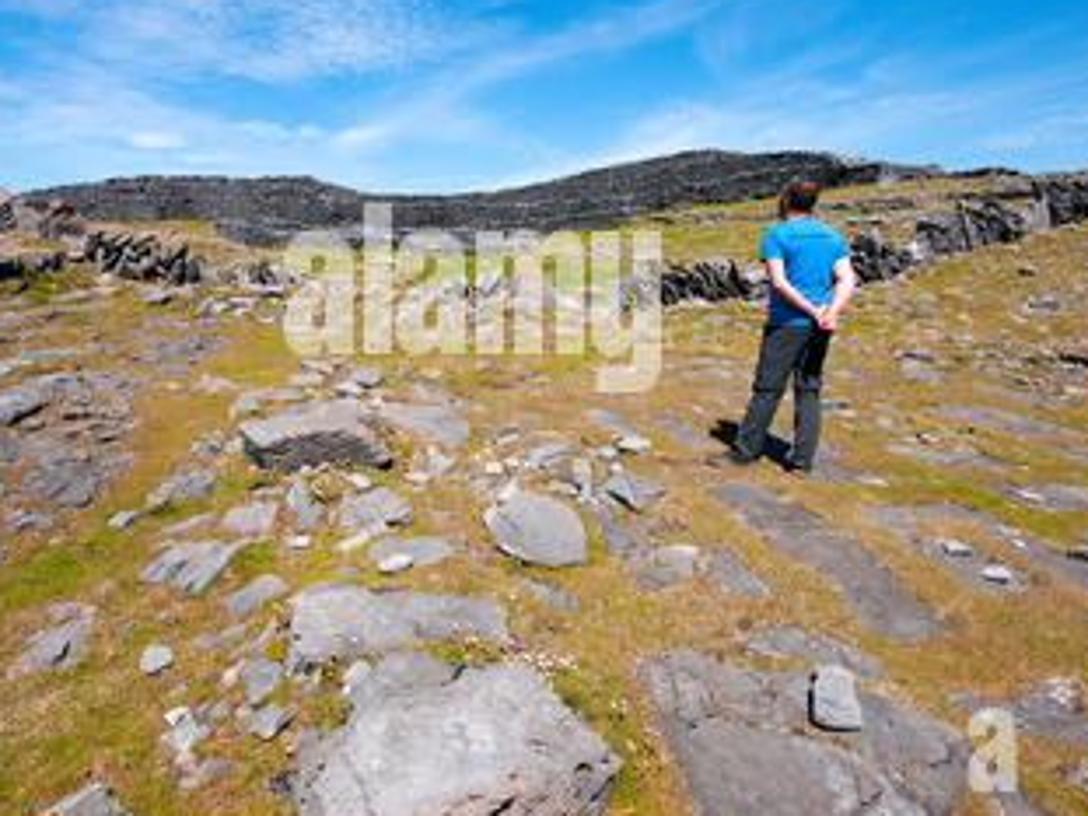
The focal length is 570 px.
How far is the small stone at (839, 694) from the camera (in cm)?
322.6
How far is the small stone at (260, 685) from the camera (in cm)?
363.1
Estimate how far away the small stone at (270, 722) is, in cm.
328.3
